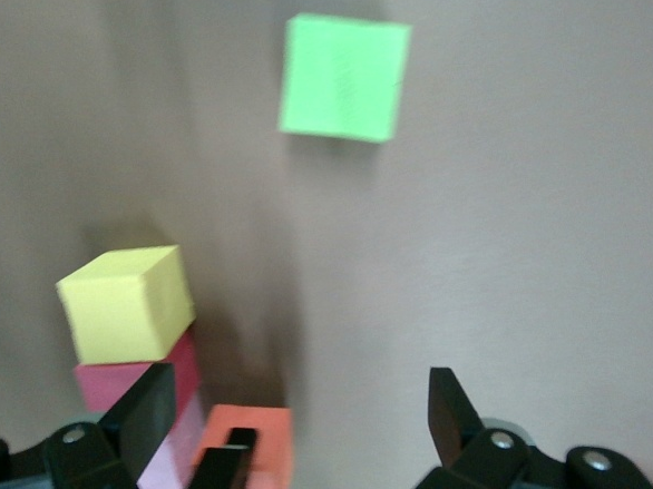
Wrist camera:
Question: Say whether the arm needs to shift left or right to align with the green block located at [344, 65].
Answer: Right

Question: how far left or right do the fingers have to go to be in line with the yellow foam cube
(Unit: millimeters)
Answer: Left by 120 mm

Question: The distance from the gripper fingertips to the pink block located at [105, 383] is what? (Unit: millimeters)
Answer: 200 mm

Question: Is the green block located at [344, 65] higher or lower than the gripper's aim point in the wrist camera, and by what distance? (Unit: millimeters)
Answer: Up by 141 mm

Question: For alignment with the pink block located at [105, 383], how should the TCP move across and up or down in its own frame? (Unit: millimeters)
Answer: Left by 145 mm, then down by 57 mm

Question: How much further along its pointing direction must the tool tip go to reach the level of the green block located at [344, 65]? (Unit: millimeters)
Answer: 75 mm

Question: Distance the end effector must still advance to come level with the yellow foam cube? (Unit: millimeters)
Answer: 113 mm

